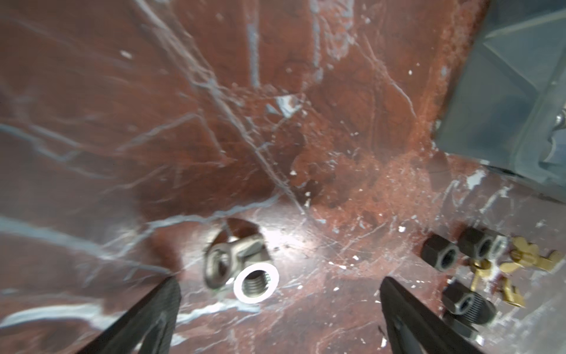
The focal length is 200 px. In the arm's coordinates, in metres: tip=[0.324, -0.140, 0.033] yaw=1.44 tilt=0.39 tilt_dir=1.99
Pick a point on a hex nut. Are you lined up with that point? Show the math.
Hex nut: at (439, 253)
Spot straight below the gripper: (272, 272)
Error right in the image ≈ 0.134 m
Error up in the image ≈ -0.022 m (measured parallel to the ground, though from here the point appears above the landing spot)
Image right, in the arm's axes = (cos(yaw), sin(yaw)) = (cos(1.44), sin(1.44)) = (0.130, 0.991)
Image up, in the arm's axes = (-sin(yaw), cos(yaw)) = (-0.991, 0.130)
Move = error right * image right + error up * image up = 0.134 * (0.130, 0.991) + (-0.022) * (-0.991, 0.130) = (0.039, 0.130) m
Goal = tip + move = (0.324, -0.140) + (0.039, 0.130) = (0.363, -0.010) m
Distance to move = sqrt(0.039^2 + 0.130^2) = 0.136 m
Lined up (within 0.02 m)? 0.136 >= 0.02, so no
